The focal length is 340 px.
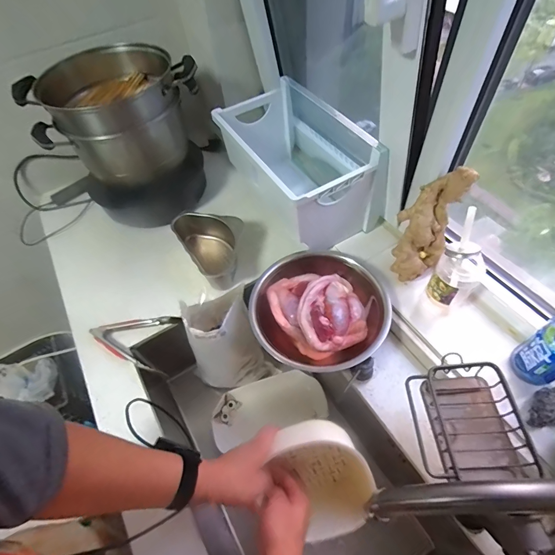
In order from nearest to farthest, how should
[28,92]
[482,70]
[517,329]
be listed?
1. [482,70]
2. [517,329]
3. [28,92]

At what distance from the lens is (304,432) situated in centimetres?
52.1

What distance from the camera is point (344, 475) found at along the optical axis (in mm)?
582

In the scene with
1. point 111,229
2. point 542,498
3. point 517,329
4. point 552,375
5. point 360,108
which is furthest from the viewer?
point 360,108

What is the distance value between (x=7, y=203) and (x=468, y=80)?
3.592 feet

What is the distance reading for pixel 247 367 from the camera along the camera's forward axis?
0.79m

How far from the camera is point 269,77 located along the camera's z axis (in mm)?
878

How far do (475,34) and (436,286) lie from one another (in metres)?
0.38

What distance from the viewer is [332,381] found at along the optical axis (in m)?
0.76

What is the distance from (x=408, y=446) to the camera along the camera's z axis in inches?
23.04

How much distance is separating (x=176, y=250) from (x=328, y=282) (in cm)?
45.7

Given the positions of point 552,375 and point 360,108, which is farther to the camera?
point 360,108

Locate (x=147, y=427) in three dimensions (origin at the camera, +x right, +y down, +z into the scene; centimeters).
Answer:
(-24.7, 28.5, 65.0)

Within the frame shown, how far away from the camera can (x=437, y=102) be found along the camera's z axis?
1.780ft

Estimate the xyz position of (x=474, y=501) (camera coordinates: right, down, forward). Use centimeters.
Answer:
(15.5, 17.6, 26.9)

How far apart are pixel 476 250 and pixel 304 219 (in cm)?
30.0

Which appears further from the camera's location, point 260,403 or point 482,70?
point 260,403

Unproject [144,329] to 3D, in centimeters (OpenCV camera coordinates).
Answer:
(-29.0, 11.4, 74.5)

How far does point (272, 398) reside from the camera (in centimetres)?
83.7

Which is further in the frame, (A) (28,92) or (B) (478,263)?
(A) (28,92)

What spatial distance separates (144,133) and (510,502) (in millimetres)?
960

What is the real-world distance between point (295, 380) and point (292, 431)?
1.012ft

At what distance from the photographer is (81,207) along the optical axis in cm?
101.7
